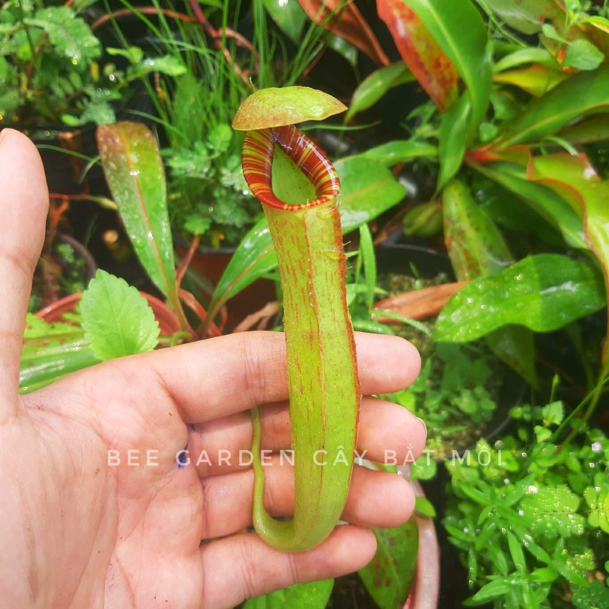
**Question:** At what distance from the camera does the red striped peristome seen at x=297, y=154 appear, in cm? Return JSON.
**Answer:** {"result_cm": 20.2}

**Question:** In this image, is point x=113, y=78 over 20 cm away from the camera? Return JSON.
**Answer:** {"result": true}

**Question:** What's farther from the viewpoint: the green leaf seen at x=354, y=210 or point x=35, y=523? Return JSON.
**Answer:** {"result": "green leaf seen at x=354, y=210"}

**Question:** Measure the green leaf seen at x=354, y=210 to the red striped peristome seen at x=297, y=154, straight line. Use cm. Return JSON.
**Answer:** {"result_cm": 7.3}

